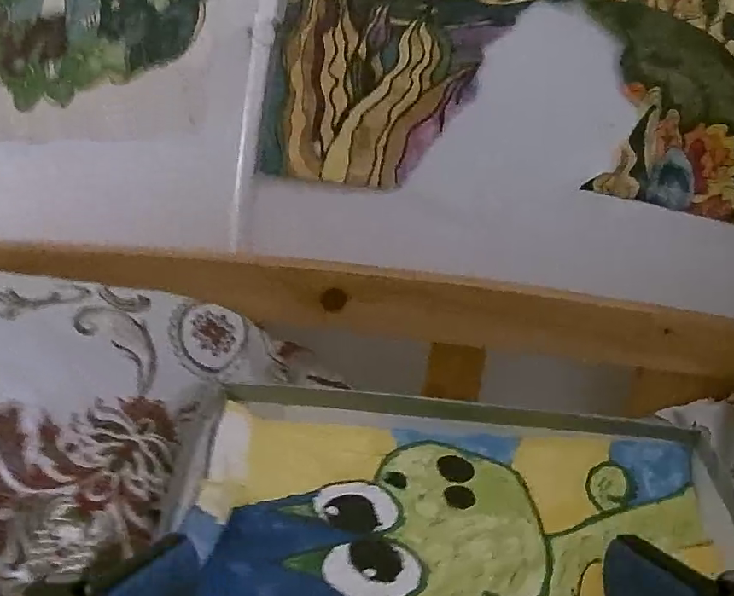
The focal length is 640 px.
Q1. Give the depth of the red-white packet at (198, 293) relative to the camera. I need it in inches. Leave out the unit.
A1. Red-white packet not visible

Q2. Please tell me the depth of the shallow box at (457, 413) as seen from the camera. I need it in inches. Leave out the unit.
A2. 16.2

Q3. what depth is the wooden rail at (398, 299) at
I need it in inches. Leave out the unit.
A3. 19.8

